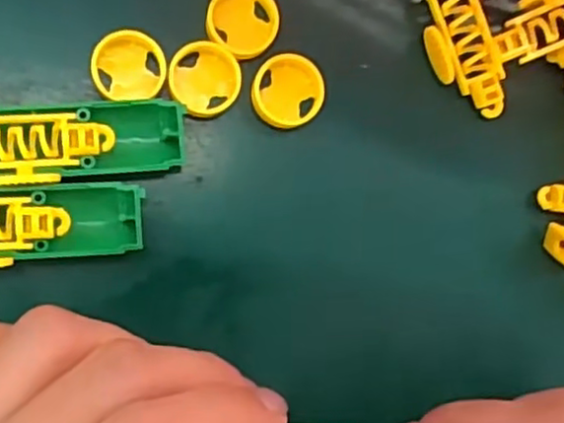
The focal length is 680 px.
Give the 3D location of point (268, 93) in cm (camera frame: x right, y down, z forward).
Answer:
(-0.4, -3.3, 19.0)

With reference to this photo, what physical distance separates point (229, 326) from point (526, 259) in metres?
0.091

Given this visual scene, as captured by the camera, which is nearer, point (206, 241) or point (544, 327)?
point (206, 241)

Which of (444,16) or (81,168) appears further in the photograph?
(444,16)

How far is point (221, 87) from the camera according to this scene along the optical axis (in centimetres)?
18.8

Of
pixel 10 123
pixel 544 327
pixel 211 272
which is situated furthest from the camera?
pixel 544 327

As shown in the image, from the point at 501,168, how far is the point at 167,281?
0.103 metres

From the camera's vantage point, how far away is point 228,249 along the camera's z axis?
7.39 inches

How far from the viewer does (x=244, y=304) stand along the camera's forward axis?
0.617 ft

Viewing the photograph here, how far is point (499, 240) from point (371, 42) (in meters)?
0.069

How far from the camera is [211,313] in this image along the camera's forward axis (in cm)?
18.6

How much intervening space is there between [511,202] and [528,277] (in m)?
0.023

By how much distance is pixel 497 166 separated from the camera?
0.670 feet

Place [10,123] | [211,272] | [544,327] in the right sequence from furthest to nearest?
[544,327]
[211,272]
[10,123]

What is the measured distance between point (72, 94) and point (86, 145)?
20mm

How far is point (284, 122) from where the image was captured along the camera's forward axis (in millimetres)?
190

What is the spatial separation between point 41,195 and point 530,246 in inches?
5.53

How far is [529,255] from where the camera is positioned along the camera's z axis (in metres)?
0.208

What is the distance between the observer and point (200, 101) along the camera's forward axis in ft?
0.610

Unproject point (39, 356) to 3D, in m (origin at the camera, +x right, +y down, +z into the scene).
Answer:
(-0.053, 0.032, 0.144)

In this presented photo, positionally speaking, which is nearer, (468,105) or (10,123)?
(10,123)

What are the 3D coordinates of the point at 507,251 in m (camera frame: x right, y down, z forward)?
(0.066, 0.012, 0.207)

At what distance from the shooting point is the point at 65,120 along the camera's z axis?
6.57 inches
